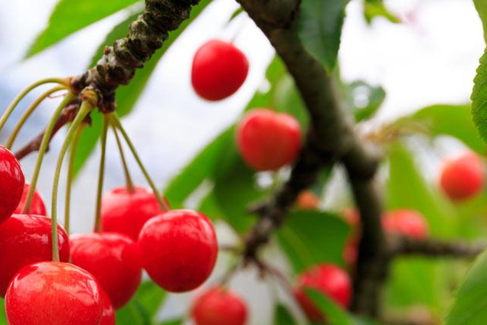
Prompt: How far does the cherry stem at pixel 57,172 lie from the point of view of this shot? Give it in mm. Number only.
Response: 225

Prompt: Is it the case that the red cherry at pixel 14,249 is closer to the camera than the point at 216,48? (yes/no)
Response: yes

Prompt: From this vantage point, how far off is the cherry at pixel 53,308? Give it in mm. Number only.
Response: 203

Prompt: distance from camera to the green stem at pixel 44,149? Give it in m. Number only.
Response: 0.229

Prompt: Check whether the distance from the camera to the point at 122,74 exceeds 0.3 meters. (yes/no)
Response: no

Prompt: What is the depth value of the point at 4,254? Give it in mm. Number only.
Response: 217

